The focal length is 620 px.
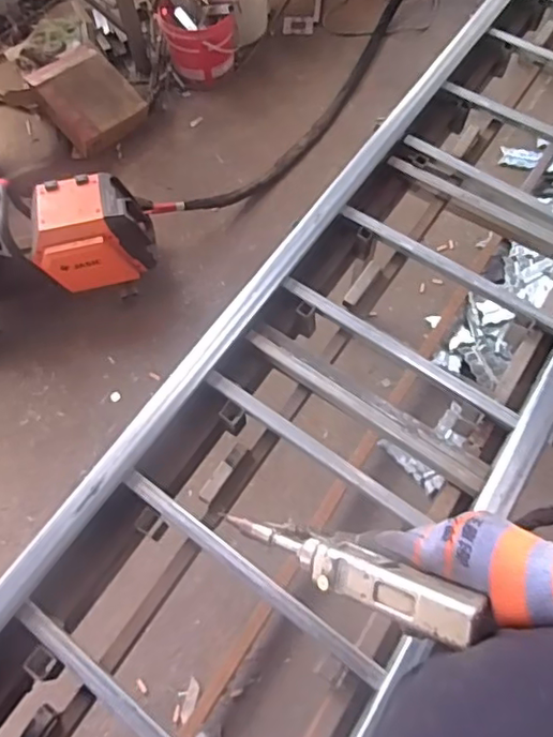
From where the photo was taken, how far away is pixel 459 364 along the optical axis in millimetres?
1761

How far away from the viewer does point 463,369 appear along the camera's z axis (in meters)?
1.765

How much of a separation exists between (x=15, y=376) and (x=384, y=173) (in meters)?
1.328

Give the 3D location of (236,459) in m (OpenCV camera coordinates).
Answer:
(-0.053, 0.114, 0.842)

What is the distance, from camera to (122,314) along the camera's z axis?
6.193 ft

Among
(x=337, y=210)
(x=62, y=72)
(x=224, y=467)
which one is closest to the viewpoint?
(x=224, y=467)

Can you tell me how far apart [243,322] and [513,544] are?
0.488 metres

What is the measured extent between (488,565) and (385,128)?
0.754 m

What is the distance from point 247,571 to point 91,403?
1.189 m

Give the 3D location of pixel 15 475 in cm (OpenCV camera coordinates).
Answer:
(-72.4, 28.5, 179.4)

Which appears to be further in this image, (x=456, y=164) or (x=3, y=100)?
(x=3, y=100)

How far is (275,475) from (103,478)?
0.926 m

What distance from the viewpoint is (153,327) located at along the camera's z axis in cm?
192.3

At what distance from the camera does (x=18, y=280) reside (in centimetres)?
173.7

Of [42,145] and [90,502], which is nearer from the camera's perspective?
[90,502]

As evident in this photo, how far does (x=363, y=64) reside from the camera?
235.4 cm

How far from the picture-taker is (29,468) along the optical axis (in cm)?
179.6

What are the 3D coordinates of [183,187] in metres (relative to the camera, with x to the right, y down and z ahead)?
(-0.339, -0.661, 2.196)

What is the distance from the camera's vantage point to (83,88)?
2.150 metres

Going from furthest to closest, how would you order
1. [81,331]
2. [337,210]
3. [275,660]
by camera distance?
[81,331], [275,660], [337,210]

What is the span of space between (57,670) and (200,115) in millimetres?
2040

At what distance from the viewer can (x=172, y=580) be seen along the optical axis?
2.676ft

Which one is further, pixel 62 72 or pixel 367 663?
pixel 62 72
